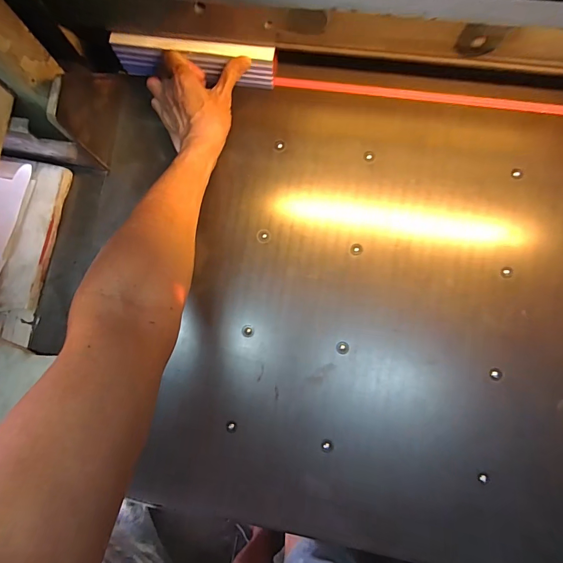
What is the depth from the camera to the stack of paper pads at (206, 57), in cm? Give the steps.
Edges: (113, 52), (273, 68)
Actual size across the line of sight ~ 20.0 cm
Size in the image = sqrt((273 - 113)**2 + (68 - 52)**2) = 161 px
Focal length ~ 380 px
Distance from the camera = focal length * actual size / size in the image = 380 * 20.0 / 161 = 47.2 cm
